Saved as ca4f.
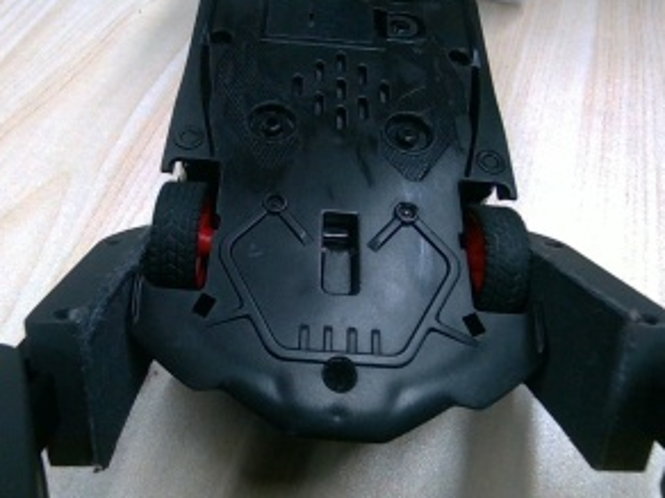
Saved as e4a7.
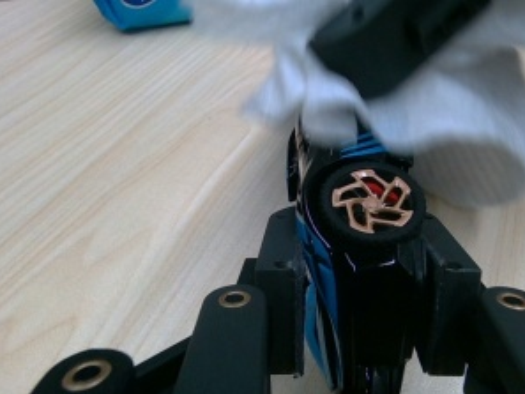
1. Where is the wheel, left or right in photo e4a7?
right
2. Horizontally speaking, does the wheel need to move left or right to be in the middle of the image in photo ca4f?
right
